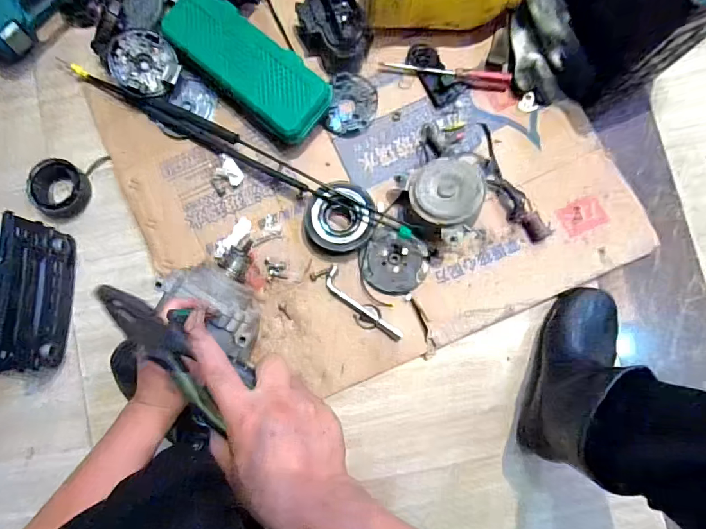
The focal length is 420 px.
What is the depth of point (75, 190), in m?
0.652
